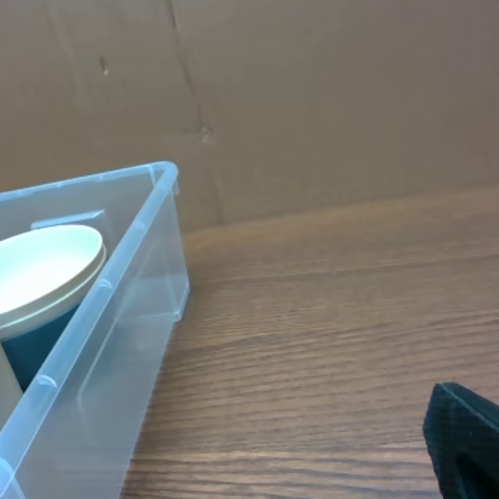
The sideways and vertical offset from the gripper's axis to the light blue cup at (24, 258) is 19.0cm left and 15.2cm down.
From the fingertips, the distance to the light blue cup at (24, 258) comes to 44.1cm.
